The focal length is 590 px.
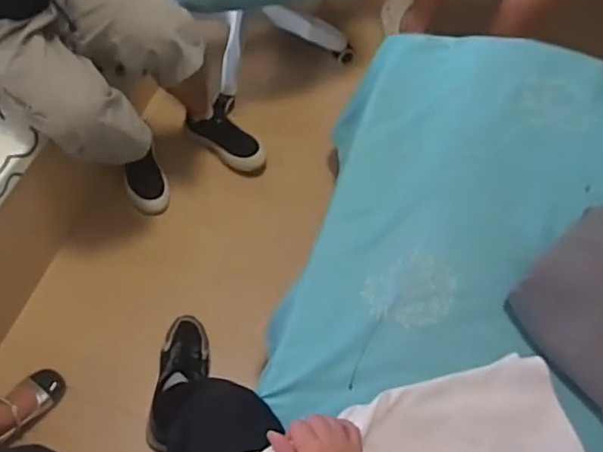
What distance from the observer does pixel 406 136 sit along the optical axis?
1.189 metres

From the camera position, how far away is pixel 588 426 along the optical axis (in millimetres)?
877

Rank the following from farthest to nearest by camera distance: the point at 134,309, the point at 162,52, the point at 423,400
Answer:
the point at 134,309 → the point at 162,52 → the point at 423,400

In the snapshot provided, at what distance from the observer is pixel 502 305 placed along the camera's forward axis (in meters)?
0.985

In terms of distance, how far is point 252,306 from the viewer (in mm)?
1350

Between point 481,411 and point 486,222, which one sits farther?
point 486,222

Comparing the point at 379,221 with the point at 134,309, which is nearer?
the point at 379,221

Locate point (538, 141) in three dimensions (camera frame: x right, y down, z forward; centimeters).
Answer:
(42.9, -15.2, 121.9)

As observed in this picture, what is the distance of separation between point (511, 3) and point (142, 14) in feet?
3.626

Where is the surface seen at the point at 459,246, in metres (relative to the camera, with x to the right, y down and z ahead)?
(0.253, 0.038, 1.046)

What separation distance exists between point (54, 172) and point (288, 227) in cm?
58.5

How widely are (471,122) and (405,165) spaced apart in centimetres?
18.8

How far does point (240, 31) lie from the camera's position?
1814 mm

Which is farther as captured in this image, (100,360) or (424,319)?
(100,360)

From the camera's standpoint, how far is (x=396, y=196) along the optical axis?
1.100 metres

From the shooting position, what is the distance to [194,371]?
1169 millimetres

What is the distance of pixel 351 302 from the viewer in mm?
971

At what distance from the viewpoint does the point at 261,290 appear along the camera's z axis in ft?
4.507

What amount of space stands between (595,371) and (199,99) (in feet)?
3.555

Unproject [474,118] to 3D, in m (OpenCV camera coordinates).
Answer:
(0.320, -0.204, 1.237)

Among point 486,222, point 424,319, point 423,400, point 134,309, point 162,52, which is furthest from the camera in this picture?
point 134,309

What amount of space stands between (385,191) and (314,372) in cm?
36.8

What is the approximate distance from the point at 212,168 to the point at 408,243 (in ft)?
2.408
